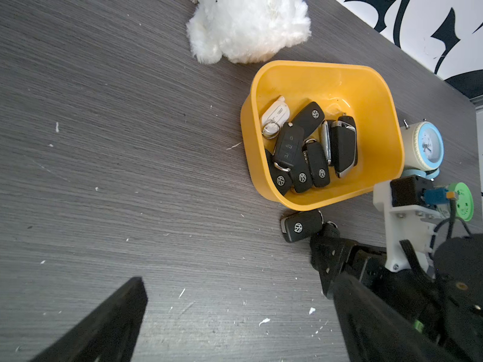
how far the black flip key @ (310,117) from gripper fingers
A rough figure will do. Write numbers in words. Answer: twenty-seven centimetres
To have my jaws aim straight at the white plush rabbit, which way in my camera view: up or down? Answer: up
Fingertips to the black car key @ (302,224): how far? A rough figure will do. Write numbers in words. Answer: twenty centimetres
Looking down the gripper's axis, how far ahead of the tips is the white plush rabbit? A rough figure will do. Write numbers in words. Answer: twenty-one centimetres
